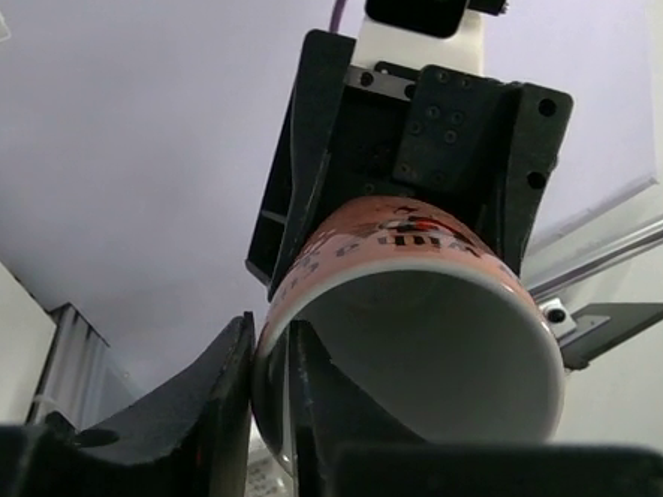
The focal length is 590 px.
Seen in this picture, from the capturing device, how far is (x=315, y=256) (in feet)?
0.47

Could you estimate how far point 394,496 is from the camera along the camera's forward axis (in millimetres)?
32

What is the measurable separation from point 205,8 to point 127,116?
0.15 meters

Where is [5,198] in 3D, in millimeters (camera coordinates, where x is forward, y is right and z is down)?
(675, -391, -60)

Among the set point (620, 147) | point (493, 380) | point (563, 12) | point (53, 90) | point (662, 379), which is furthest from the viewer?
point (662, 379)

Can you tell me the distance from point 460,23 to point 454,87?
3.1 centimetres

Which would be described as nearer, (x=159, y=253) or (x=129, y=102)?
(x=129, y=102)

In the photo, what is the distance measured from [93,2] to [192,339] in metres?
0.47

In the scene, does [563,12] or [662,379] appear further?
[662,379]

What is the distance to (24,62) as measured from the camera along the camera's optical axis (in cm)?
61.1

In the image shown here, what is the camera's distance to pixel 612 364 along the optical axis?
1.20 m

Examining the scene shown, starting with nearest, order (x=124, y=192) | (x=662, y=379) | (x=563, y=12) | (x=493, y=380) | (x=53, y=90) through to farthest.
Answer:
(x=493, y=380) < (x=53, y=90) < (x=124, y=192) < (x=563, y=12) < (x=662, y=379)

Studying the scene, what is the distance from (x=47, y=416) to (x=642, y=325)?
0.73m

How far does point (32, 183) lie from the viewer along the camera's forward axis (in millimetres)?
675

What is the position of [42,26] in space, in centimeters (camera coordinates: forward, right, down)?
(59.9, -30.4, -23.4)

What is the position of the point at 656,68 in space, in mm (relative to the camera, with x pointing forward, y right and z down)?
(874, 467, -260)

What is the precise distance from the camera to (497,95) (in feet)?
0.81

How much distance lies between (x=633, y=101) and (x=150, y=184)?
68.4 centimetres

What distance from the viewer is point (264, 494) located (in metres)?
0.94

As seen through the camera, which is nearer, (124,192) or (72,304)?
(124,192)

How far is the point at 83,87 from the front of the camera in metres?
0.64

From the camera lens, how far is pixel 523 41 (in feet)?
2.52

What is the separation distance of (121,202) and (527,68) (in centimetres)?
55.3
